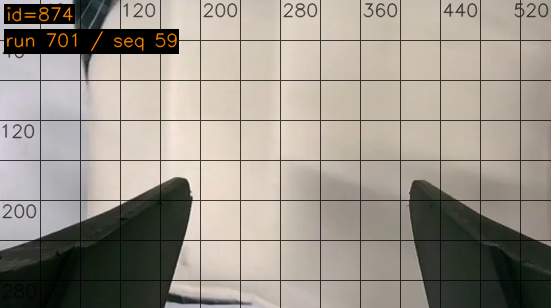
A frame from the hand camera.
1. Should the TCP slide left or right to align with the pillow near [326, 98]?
right
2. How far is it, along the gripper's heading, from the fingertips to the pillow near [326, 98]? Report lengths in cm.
10.0
